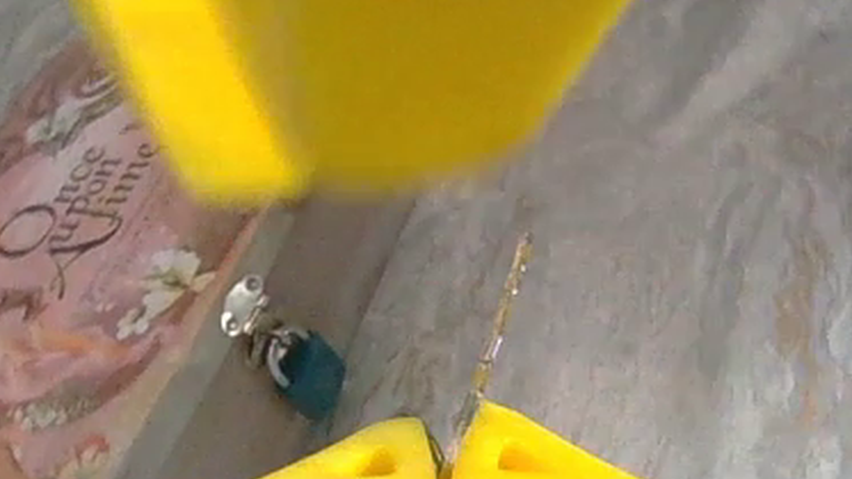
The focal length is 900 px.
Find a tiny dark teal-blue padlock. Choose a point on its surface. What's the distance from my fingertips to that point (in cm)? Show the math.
Where the fingertips would meet: pixel (439, 472), depth ≈ 9.3 cm
Tiny dark teal-blue padlock: pixel (307, 368), depth ≈ 31.9 cm
Ahead = object depth - fingertip depth = 31.9 - 9.3 = 22.6 cm
Right of the fingertips ≈ -4.4 cm
Down from the fingertips ≈ 4.8 cm
Distance = √(ahead² + right² + down²) = √(22.6² + (-4.4)² + 4.8²) = 23.5 cm
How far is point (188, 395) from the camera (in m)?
0.278
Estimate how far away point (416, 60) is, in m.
0.052
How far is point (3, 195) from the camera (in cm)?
37.3
